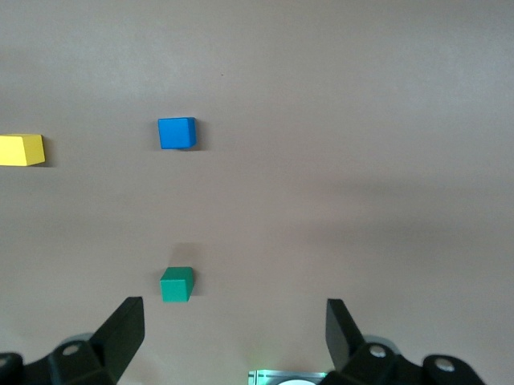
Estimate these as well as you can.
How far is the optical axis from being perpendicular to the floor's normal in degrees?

75 deg

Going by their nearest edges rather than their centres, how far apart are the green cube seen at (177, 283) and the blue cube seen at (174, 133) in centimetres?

24.3cm

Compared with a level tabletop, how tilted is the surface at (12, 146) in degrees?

7 deg

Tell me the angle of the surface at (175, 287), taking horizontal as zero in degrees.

1 deg

